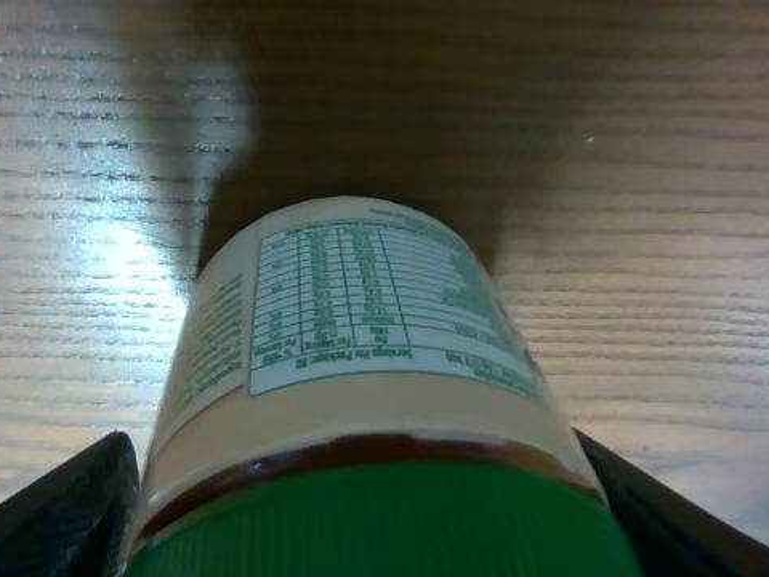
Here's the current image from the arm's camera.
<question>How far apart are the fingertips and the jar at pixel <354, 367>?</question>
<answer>1.6 inches</answer>
